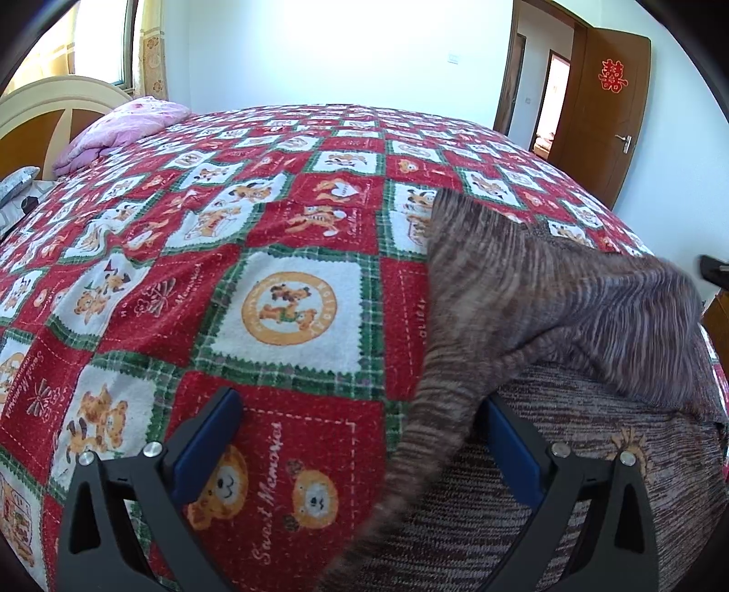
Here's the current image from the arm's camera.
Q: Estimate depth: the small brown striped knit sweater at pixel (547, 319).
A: 13.7 centimeters
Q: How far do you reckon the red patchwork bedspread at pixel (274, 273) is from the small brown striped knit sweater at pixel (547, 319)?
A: 16.6 centimeters
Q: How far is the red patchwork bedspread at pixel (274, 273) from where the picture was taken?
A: 16.2 centimeters
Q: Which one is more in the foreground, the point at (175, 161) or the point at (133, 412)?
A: the point at (133, 412)
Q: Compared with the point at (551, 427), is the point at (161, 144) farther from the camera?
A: yep
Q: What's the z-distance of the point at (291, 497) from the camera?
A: 8.2 centimeters
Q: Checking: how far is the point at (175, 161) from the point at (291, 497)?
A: 52.2 centimeters
